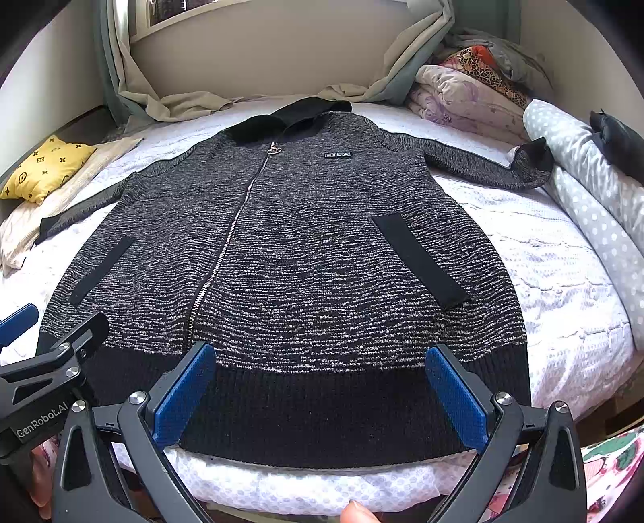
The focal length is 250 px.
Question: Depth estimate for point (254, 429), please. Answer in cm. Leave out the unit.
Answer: 11.7

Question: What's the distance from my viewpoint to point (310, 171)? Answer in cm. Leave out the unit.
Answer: 32.3

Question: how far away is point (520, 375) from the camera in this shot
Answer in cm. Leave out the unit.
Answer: 11.0

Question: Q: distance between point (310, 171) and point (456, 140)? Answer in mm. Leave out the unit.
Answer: 420

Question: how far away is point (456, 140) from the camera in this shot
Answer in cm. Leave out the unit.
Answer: 47.2

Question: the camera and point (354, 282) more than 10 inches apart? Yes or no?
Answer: no

